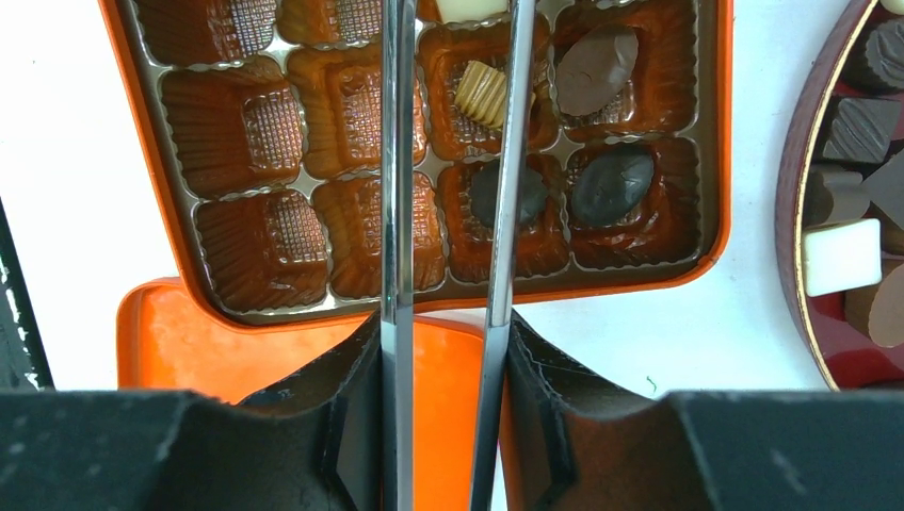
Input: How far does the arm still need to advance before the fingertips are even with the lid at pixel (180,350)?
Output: 2.6 centimeters
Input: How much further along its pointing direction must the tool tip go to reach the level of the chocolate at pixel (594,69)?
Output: 7.2 centimeters
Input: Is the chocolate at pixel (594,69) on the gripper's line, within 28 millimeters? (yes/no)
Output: no
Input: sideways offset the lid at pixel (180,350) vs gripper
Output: 13.2 centimeters to the left
